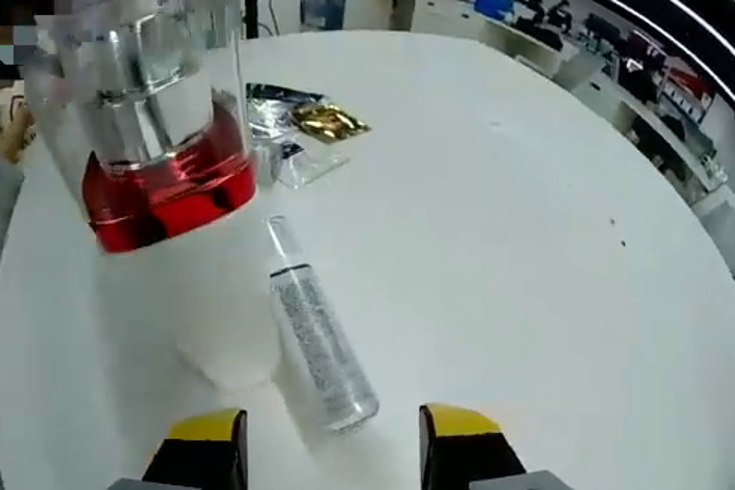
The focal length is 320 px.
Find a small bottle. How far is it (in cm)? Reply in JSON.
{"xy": [344, 402], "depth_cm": 12.9}
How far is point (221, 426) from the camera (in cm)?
8.8
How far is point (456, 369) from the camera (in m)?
0.166
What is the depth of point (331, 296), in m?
0.188
